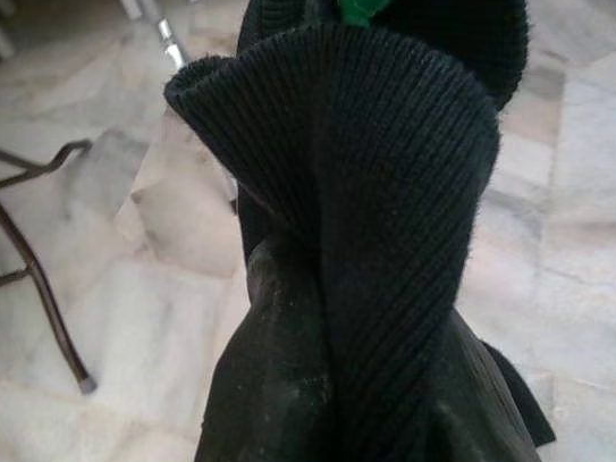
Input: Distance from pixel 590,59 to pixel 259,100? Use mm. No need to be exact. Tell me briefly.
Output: They're about 1261 mm apart.
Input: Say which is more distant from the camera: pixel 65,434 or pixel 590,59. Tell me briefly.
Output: Pixel 590,59 lies farther out.
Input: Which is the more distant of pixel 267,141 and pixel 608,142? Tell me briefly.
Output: Pixel 608,142 is farther.
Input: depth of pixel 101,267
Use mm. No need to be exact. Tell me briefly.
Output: Depth: 922 mm.
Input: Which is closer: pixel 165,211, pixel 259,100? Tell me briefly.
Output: It's pixel 259,100.
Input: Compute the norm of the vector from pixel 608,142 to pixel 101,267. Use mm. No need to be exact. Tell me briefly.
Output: About 1076 mm.
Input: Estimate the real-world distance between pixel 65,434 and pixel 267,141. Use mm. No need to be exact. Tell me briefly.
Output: It's about 911 mm.
